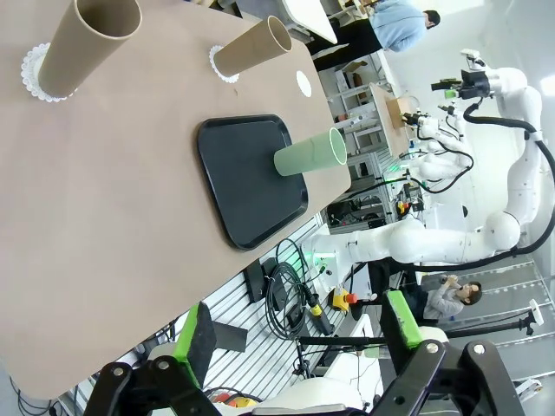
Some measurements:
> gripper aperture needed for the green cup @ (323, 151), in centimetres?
~6.7 centimeters
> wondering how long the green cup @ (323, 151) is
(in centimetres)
~17.2 centimeters
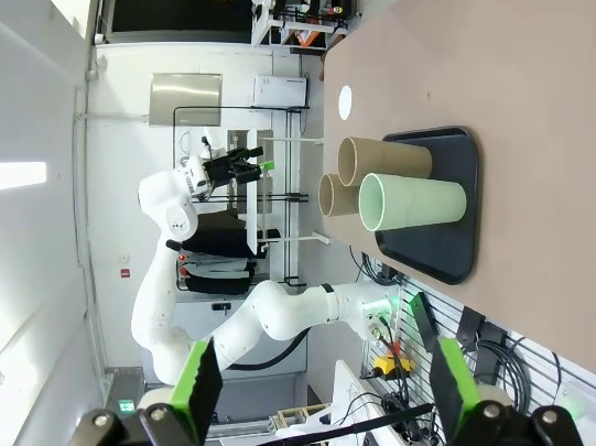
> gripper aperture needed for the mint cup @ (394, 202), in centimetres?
~7.2 centimeters
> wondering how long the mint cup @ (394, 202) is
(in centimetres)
~17.4 centimeters
